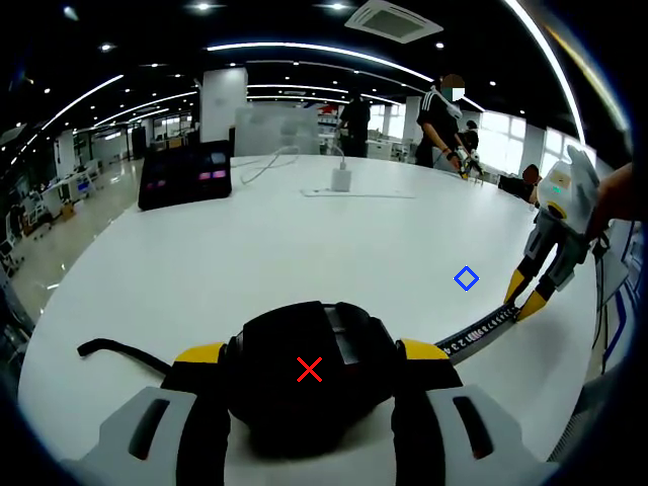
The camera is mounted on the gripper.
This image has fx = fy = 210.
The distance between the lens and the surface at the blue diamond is 25 centimetres.
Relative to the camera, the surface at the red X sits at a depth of 7 centimetres.
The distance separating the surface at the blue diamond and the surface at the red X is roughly 28 centimetres.
